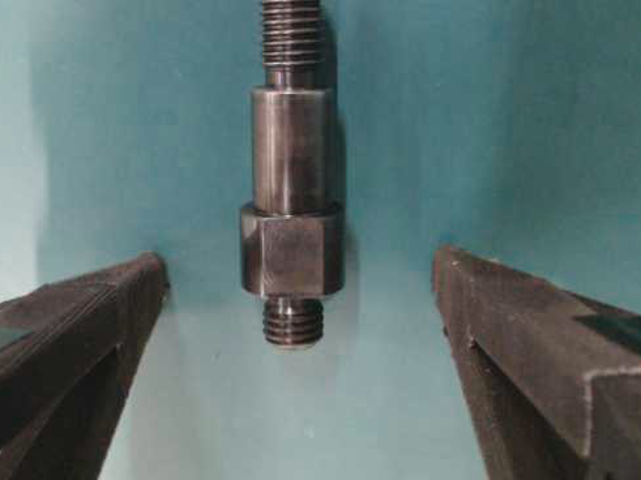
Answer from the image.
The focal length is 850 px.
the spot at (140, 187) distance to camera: 16 centimeters
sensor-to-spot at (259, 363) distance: 17 centimeters
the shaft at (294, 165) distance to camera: 15 centimeters
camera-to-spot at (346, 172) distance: 16 centimeters
